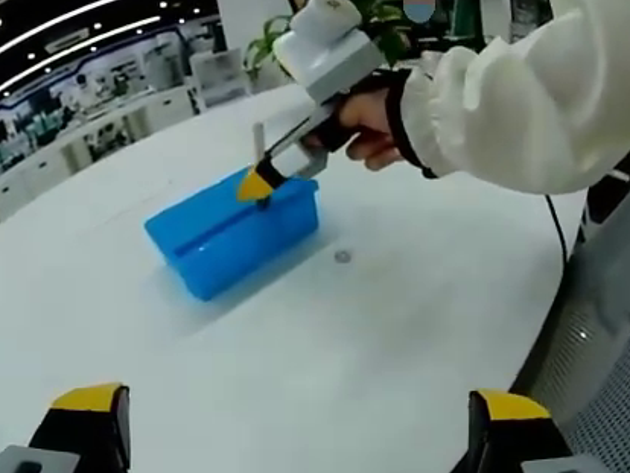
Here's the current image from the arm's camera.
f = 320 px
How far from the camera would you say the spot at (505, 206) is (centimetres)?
33.3 centimetres

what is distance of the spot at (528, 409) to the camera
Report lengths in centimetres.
7.4 centimetres

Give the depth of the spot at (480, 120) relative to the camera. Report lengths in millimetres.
183 millimetres

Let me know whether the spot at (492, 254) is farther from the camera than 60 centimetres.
no

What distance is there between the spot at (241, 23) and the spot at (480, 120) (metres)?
3.625 metres

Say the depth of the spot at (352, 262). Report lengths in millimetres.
301 millimetres

